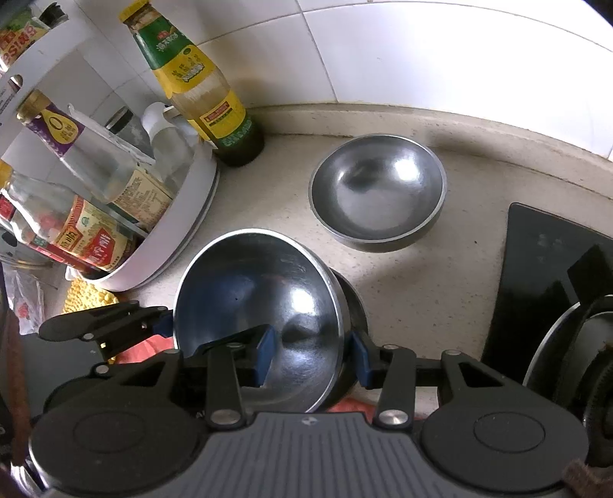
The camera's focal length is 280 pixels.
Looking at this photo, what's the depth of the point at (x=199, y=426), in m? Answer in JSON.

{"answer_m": 0.051}

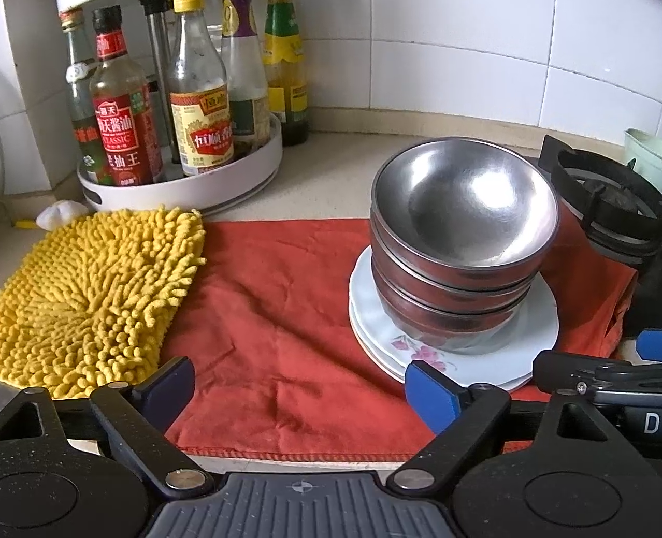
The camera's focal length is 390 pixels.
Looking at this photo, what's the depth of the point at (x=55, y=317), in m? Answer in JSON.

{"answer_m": 0.297}

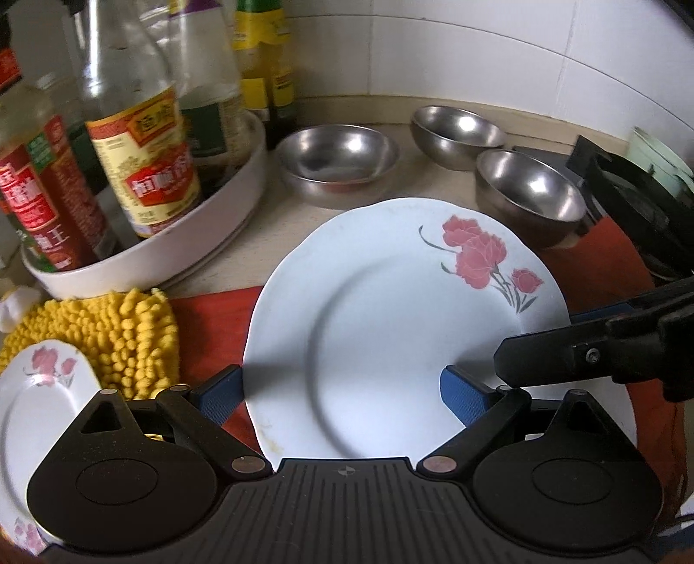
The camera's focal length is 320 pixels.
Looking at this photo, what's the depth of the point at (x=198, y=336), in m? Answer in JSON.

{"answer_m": 0.216}

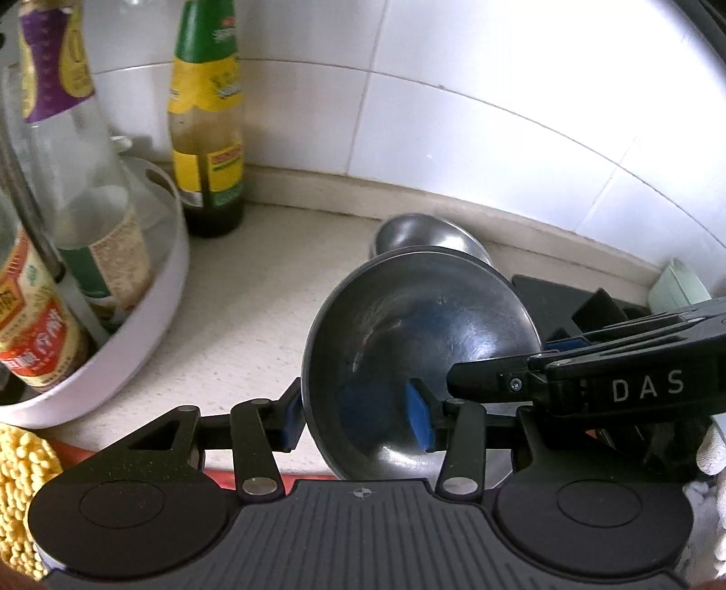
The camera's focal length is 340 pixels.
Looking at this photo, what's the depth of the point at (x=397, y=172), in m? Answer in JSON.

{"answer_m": 0.352}

